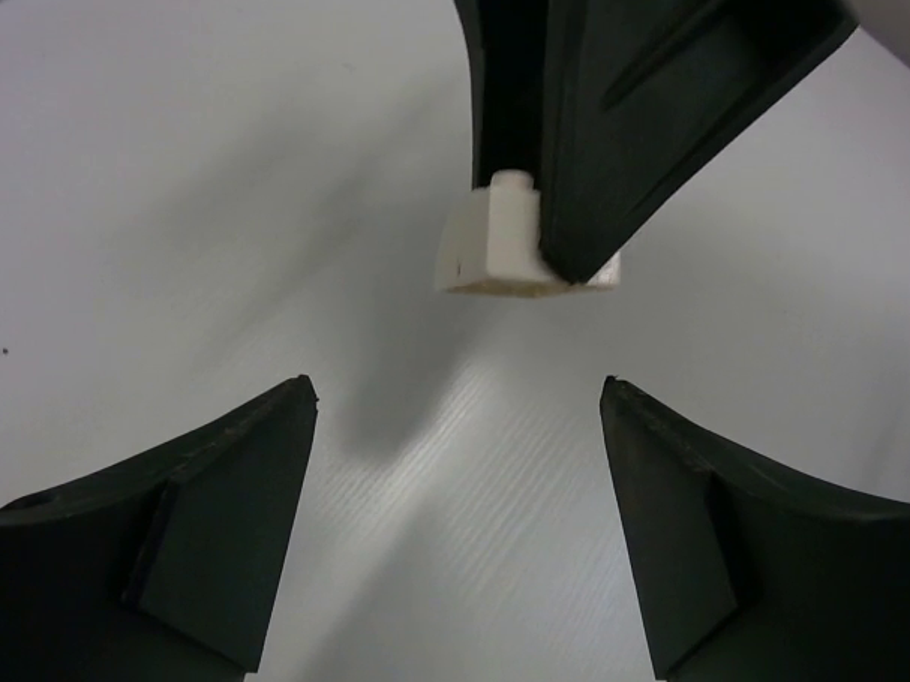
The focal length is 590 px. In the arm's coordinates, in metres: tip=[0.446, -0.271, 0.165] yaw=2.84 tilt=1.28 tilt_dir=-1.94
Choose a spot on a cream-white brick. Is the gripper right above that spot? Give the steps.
Cream-white brick: at (499, 248)
Going straight down, the gripper lands at: (396, 479)
Error right in the image ≈ 0.002 m
Error up in the image ≈ 0.021 m
Image right, in the arm's axes = (cos(yaw), sin(yaw)) = (cos(2.84), sin(2.84)) = (-0.955, 0.297)
Image up, in the arm's axes = (-sin(yaw), cos(yaw)) = (-0.297, -0.955)
Move = error right · image right + error up · image up = 0.002 · (-0.955, 0.297) + 0.021 · (-0.297, -0.955) = (-0.008, -0.019) m
New position = tip + move = (0.446, -0.271) + (-0.008, -0.019) = (0.438, -0.290) m
Distance to move = √((-0.008)² + (-0.019)²) = 0.021 m
Lined up (within 0.02 m)? 0.021 ≥ 0.02, so no
